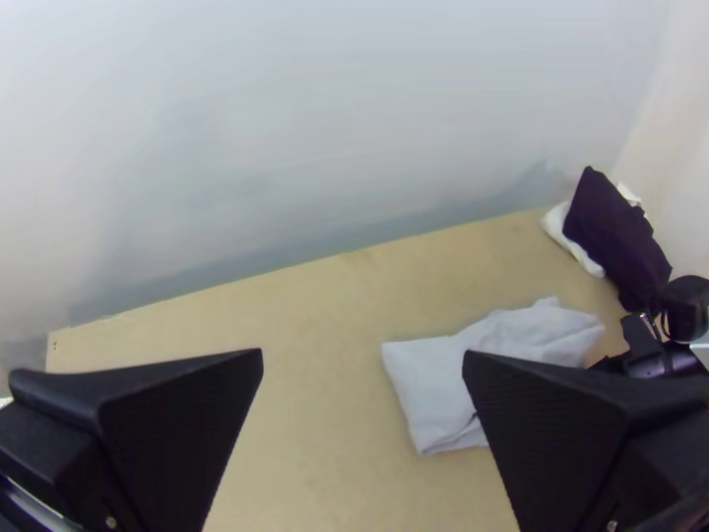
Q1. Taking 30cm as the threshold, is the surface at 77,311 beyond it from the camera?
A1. yes

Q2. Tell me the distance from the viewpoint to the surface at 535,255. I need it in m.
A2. 0.554m

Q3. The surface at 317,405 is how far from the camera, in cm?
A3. 39.4cm

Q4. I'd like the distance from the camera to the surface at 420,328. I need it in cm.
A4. 46.5cm

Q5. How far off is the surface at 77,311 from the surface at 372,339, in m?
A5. 0.661m

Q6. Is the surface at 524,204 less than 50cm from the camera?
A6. no

